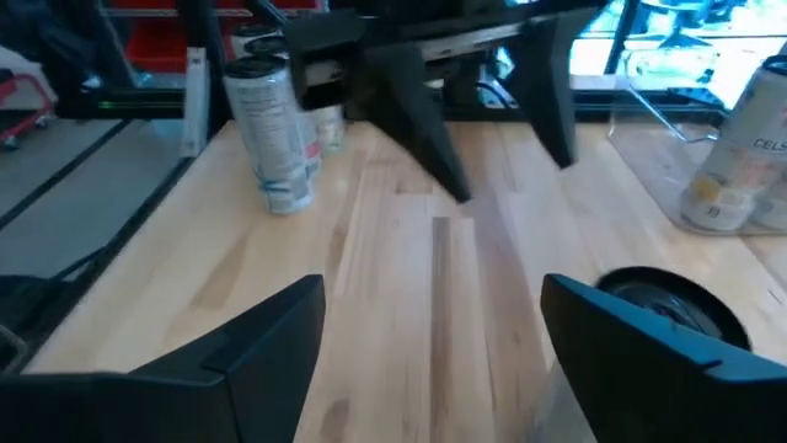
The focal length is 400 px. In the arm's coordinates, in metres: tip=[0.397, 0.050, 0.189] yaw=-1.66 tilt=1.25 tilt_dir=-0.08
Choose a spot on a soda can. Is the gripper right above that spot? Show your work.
Soda can: at (247, 32)
Where the gripper would land: below the image
Error right in the image: about -0.179 m
Error up in the image: about 0.396 m
Image right, in the arm's axes = (cos(yaw), sin(yaw)) = (cos(-1.66), sin(-1.66)) = (-0.089, -0.996)
Image up, in the arm's axes = (-sin(yaw), cos(yaw)) = (0.996, -0.089)
Move = error right * image right + error up * image up = -0.179 * (-0.089, -0.996) + 0.396 * (0.996, -0.089) = (0.410, 0.143) m
Goal = tip + move = (0.397, 0.050) + (0.410, 0.143) = (0.807, 0.193) m
Distance to move = sqrt(0.410^2 + 0.143^2) = 0.434 m
Lined up (within 0.02 m)? 0.434 >= 0.02, so no
